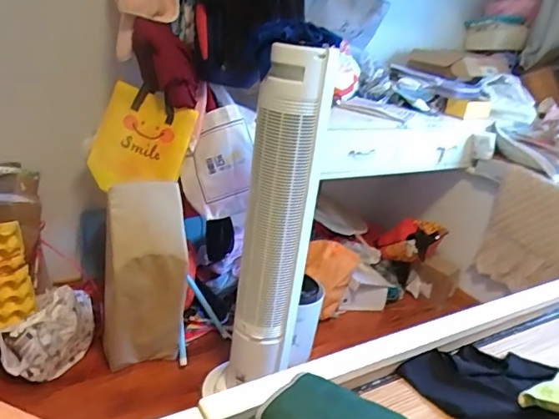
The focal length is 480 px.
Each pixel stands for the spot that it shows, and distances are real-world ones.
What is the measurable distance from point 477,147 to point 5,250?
1.489 m

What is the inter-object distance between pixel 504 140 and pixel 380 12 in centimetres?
62.8

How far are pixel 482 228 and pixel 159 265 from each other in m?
1.158

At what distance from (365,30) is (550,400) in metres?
1.186

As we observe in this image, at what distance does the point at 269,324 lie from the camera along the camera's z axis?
4.190ft

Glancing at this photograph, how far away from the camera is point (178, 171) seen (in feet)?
4.700

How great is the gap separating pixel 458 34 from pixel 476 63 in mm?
180

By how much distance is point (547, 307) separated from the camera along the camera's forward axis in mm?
1261

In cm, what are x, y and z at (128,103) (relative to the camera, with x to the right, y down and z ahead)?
(-39.6, -28.0, 127.2)

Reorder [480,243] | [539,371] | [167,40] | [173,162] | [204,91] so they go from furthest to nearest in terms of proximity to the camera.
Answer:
1. [480,243]
2. [173,162]
3. [204,91]
4. [167,40]
5. [539,371]

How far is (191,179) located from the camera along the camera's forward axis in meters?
1.415

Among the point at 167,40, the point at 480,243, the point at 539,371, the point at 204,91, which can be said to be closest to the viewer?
the point at 539,371

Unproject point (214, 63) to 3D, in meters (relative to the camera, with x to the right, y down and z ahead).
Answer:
(-0.160, -0.361, 1.198)

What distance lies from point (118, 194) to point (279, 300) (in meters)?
0.507

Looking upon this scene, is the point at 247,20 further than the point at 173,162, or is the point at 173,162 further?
the point at 173,162

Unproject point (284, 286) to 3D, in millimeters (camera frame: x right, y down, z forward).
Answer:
(12, 201, 1256)

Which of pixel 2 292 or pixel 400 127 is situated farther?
pixel 400 127

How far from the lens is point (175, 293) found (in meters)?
1.380

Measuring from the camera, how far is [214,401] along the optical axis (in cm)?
81.0

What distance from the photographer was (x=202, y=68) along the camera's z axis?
3.995 feet

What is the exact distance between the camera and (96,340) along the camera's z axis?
4.777ft

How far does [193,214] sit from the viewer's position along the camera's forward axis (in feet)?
4.686

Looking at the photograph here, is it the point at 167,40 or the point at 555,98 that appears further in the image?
the point at 555,98
